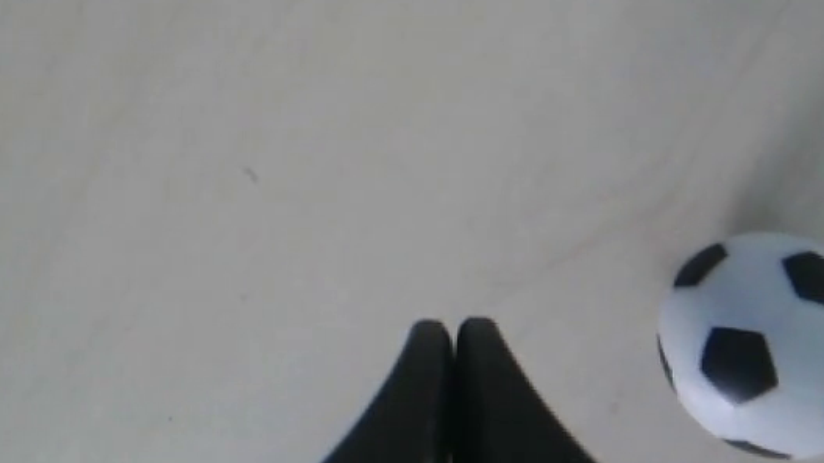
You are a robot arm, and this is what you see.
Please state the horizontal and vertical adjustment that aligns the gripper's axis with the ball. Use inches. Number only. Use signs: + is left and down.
[-1.8, -0.4]
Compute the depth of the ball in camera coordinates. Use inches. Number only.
4.4
